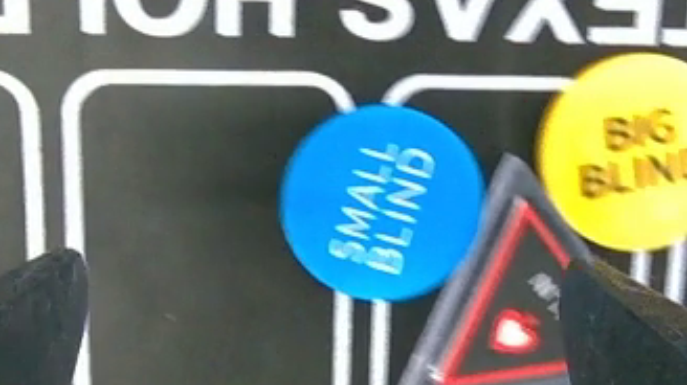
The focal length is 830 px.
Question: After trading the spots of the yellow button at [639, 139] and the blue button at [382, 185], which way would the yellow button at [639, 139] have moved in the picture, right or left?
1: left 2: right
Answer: 1: left

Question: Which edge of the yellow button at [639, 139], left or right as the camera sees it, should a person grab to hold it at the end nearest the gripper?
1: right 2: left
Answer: 2: left

